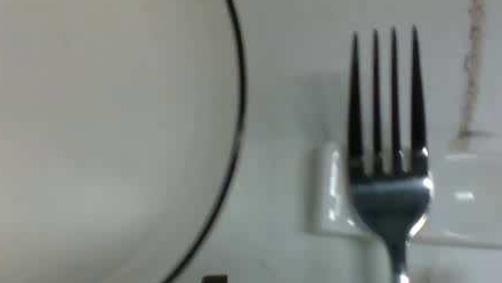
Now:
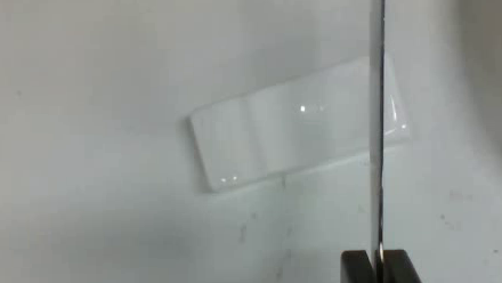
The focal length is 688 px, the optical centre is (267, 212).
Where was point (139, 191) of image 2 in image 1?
out of view
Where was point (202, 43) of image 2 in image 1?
out of view
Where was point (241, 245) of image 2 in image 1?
out of view
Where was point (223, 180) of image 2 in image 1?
out of view
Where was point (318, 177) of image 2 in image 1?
out of view
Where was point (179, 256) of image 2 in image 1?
out of view
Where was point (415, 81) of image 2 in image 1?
out of view
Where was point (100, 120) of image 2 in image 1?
out of view
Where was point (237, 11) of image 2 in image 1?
out of view
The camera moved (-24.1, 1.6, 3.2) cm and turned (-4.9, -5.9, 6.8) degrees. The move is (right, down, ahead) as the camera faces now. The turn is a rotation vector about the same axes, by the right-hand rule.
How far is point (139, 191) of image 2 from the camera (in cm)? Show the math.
Same point in image 1: out of view, so can't triangulate
Depth by eye ≈ 26.7 cm
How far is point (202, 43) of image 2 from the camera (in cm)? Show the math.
Same point in image 1: out of view, so can't triangulate
Depth by eye ≈ 26.0 cm
